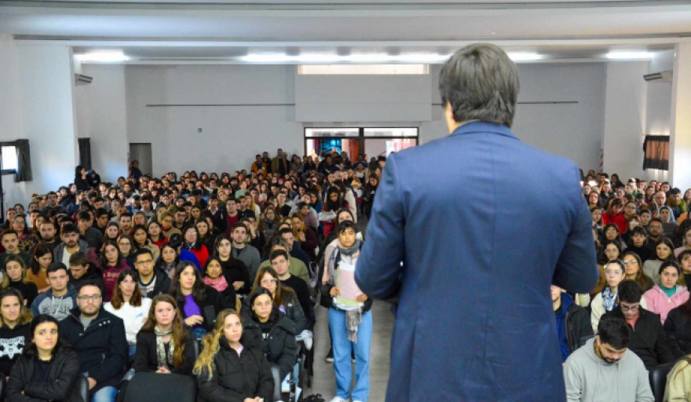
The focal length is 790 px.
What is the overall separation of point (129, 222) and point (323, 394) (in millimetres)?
4781

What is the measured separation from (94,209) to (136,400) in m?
7.15

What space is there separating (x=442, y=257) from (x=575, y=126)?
23753 millimetres

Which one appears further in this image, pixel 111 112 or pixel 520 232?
pixel 111 112

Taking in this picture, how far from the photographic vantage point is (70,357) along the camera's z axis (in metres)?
4.89

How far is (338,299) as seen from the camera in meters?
6.08

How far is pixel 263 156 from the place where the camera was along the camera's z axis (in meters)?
23.3

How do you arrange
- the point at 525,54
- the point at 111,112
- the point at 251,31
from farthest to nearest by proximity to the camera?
the point at 111,112 → the point at 525,54 → the point at 251,31

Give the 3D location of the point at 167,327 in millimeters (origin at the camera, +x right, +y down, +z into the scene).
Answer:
(-1218, 863, 5375)

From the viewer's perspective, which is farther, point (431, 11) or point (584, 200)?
point (431, 11)

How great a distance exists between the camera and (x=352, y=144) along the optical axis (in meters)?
24.5

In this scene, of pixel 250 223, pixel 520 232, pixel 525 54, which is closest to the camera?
pixel 520 232

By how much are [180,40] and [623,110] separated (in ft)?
41.4

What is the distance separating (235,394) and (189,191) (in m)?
10.3

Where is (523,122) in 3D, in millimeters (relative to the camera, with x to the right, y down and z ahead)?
(5476, -2430, 24172)

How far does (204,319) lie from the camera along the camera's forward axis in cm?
627

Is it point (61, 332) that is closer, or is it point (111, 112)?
point (61, 332)

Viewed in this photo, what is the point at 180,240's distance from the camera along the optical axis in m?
8.50

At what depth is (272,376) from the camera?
16.7 feet

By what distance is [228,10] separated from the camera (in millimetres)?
12258

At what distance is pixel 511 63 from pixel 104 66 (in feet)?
74.0

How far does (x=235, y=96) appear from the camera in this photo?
2402 centimetres

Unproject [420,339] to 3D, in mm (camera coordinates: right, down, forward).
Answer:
(142, 263, 1490)
